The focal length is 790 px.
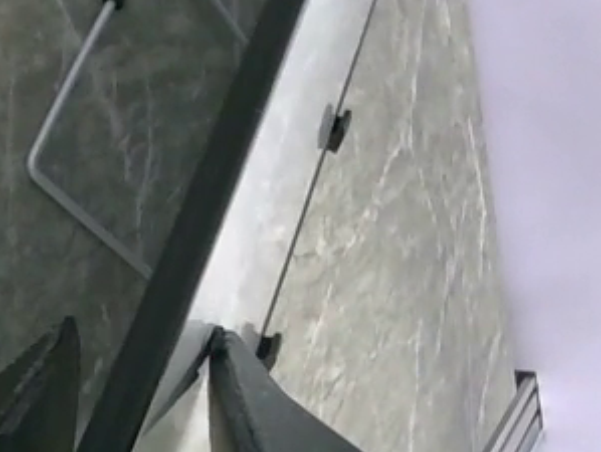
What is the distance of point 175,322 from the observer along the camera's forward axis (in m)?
0.117

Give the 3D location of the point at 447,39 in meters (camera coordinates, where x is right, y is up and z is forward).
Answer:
(0.125, 0.164, 0.727)

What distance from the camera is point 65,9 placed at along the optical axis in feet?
1.090

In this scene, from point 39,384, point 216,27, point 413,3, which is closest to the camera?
point 39,384

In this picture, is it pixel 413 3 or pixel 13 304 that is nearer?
pixel 13 304

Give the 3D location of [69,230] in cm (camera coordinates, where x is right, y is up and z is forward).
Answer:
(-10.0, -0.2, 33.1)

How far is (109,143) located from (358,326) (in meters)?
0.270

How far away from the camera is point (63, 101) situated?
1.080 feet

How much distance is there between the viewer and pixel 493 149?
0.848 meters

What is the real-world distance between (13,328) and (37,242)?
0.037 m

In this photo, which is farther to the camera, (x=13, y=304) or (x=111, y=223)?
(x=111, y=223)

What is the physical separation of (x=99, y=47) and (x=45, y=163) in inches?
2.53

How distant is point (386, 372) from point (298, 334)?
135 mm

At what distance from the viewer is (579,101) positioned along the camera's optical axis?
0.816 m

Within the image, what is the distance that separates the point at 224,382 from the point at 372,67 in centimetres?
50.1

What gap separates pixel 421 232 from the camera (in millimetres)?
663

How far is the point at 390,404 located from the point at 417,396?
0.162 feet

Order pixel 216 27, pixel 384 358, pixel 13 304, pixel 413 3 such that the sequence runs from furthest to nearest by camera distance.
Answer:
1. pixel 413 3
2. pixel 384 358
3. pixel 216 27
4. pixel 13 304

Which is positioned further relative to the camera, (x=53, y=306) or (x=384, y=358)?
(x=384, y=358)

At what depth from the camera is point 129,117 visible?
0.365 metres

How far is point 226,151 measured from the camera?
123 mm

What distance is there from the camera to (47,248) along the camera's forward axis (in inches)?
12.56

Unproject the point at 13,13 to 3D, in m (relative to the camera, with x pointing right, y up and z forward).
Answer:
(-0.116, 0.087, 0.307)
